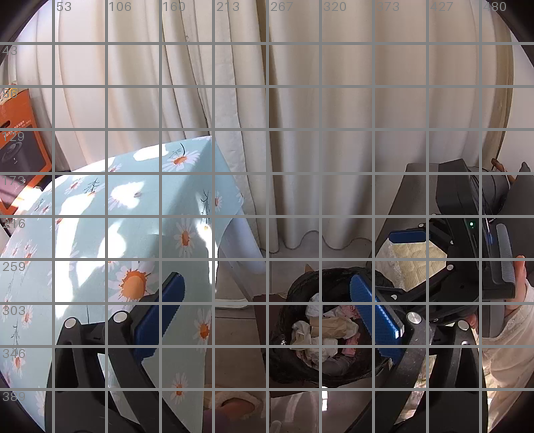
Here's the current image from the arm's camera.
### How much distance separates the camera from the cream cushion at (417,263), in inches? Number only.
18.8

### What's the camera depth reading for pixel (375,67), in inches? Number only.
17.6

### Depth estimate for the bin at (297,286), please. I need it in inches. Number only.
15.7

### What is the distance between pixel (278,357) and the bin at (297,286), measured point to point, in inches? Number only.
6.0

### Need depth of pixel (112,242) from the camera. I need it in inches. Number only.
6.7

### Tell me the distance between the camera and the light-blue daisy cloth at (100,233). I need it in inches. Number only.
7.1

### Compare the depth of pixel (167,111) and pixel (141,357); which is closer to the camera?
pixel (141,357)

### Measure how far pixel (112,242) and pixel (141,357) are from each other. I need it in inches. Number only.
6.3

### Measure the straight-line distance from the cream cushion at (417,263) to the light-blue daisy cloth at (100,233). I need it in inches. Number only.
28.2

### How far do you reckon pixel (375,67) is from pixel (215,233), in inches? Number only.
26.2

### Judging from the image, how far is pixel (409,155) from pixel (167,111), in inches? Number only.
34.6

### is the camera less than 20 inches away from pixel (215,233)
yes

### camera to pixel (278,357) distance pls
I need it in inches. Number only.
11.5

